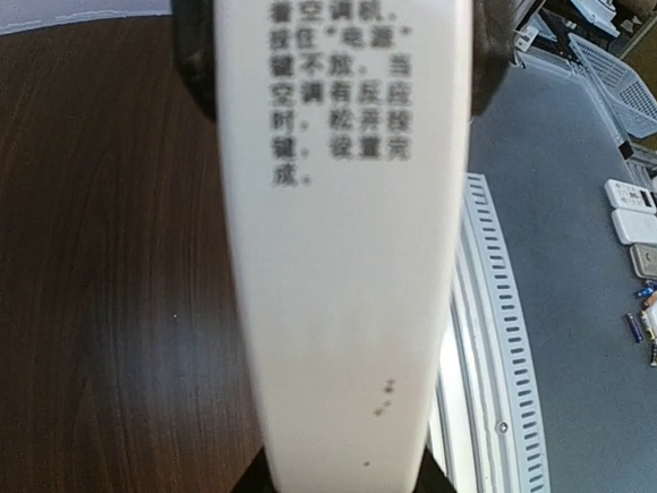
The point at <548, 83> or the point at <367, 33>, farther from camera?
The point at <548, 83>.
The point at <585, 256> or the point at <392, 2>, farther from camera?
The point at <585, 256>.
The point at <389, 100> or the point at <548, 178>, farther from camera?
The point at <548, 178>.
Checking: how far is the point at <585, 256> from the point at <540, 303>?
~4.6 in.
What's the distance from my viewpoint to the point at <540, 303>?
~14.5 in.
